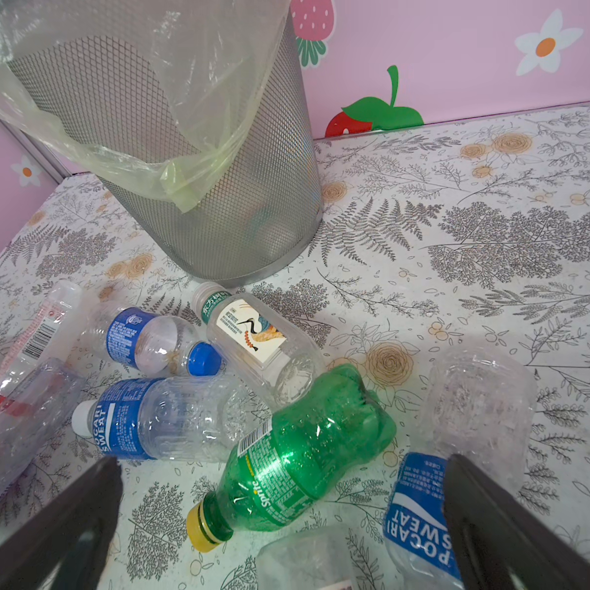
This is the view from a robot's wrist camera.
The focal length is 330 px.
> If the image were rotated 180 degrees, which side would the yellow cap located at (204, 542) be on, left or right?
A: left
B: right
B: right
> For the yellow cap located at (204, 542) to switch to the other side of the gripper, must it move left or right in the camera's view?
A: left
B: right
B: right
